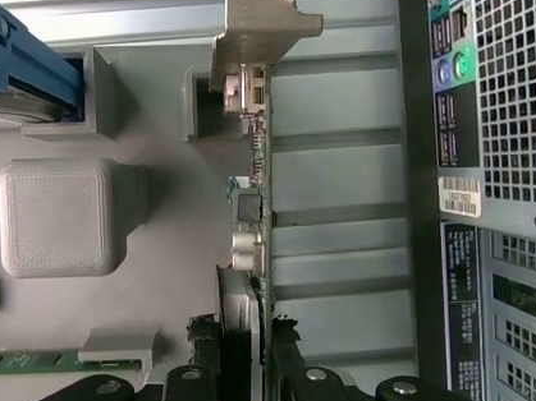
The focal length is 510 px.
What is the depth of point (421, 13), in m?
0.246
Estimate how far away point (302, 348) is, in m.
0.269
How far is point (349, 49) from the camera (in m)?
0.262
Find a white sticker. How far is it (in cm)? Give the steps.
Position in the image: (459, 192)
Endpoints: (459, 178), (459, 215)
Span in the image = 215 - 178 = 37 px
True span ≈ 1.7 cm
Depth = focal length · true span / span in the image = 510 · 1.7 / 37 = 23.4 cm
